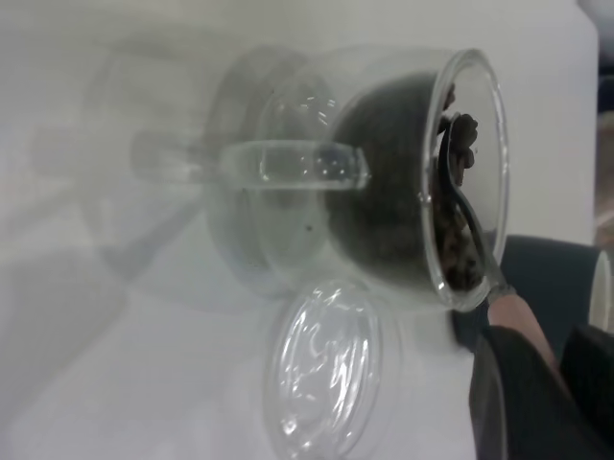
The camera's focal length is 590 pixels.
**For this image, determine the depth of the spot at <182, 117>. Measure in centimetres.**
Roughly 20.1 cm.

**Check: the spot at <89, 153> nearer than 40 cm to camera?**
yes

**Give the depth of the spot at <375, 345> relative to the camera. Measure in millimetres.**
Roughly 325 mm.

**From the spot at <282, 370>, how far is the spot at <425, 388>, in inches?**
About 6.4 in, straight-line.

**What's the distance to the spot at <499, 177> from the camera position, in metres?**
0.234 m or so.

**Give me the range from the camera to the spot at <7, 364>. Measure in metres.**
0.154 m, roughly.

